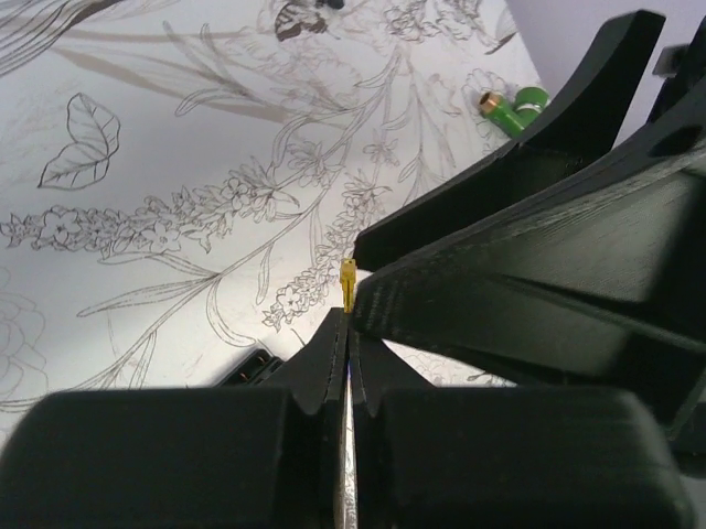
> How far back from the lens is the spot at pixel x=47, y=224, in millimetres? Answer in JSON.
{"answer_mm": 239}
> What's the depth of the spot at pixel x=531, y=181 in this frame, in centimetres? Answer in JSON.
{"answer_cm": 14.4}
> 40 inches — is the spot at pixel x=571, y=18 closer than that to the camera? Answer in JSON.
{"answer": true}
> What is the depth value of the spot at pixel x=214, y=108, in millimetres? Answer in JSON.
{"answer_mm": 311}
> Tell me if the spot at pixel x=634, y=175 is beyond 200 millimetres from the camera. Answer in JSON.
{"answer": false}
